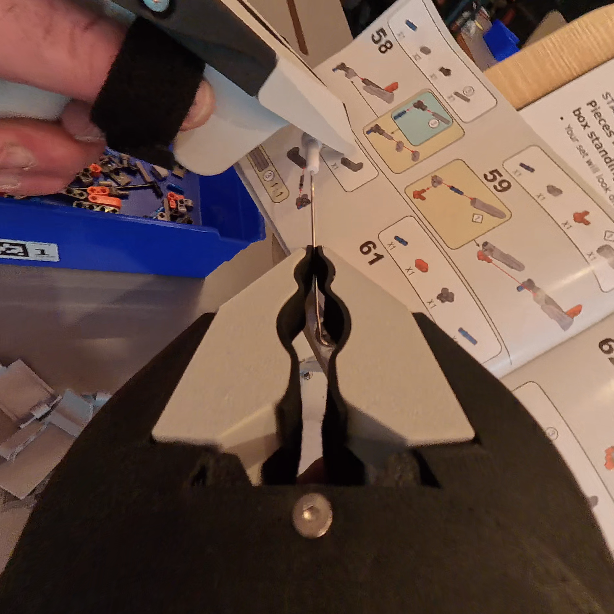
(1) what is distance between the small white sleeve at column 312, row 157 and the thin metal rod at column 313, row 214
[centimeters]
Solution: 2.7 centimetres
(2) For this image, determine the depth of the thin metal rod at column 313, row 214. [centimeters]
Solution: 15.4 centimetres
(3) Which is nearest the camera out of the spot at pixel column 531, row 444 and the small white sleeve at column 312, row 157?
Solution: the spot at pixel column 531, row 444
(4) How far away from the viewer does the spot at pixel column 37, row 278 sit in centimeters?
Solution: 24.9 centimetres
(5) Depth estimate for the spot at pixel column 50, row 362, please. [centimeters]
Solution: 23.8 centimetres
